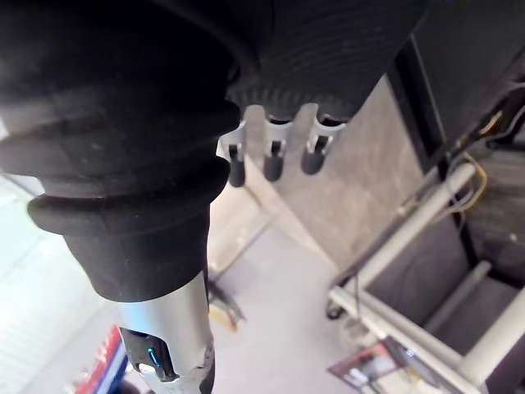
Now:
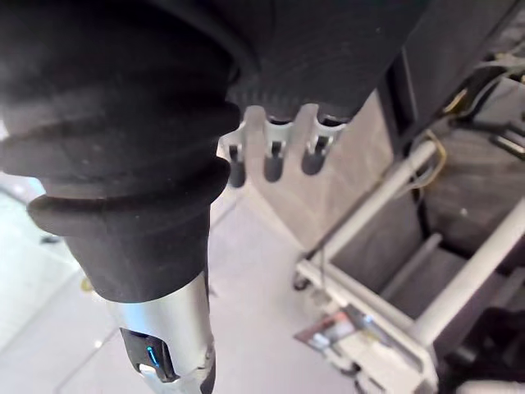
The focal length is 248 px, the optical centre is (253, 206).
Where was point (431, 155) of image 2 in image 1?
[470, 178]
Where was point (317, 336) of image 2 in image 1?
[353, 372]
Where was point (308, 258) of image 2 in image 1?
[342, 285]
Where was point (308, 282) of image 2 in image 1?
[342, 311]
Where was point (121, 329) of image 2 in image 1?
on the gripper
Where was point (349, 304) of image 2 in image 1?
[389, 336]
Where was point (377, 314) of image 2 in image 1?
[421, 348]
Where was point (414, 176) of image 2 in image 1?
[454, 200]
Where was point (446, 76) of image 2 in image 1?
[472, 99]
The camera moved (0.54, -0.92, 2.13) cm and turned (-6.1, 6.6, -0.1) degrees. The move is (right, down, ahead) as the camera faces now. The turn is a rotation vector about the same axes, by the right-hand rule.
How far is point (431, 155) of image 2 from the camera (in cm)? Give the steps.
Same point in image 1: (470, 178)
Lens distortion: small
Without the rotation = (470, 178) rotated by (6.1, -6.6, 0.1) degrees = (427, 155)
Parallax in x = 427 - 431 = -4 px, too small to triangulate
Estimated depth ≈ 93.0 cm
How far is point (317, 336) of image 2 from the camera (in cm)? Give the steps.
Same point in image 1: (353, 372)
Lens distortion: small
Without the rotation = (353, 372) rotated by (6.1, -6.6, 0.1) degrees = (316, 331)
Parallax in y = 331 - 336 = -5 px, too small to triangulate
Estimated depth ≈ 92.5 cm
